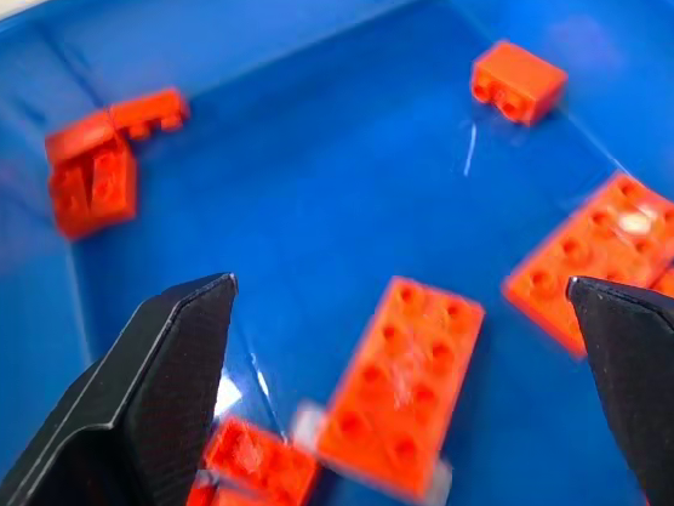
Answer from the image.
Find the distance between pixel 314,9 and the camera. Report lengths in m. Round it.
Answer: In this image, the depth of pixel 314,9 is roughly 0.22 m.
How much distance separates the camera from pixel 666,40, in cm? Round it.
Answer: The distance from the camera to pixel 666,40 is 14 cm.
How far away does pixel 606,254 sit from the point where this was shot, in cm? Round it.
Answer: From the viewpoint of this photo, pixel 606,254 is 15 cm away.
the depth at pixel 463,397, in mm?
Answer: From where the picture was taken, pixel 463,397 is about 147 mm away.
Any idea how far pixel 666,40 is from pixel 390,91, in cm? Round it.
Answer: The straight-line distance between pixel 666,40 and pixel 390,91 is 10 cm.
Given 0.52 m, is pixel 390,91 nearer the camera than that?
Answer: yes
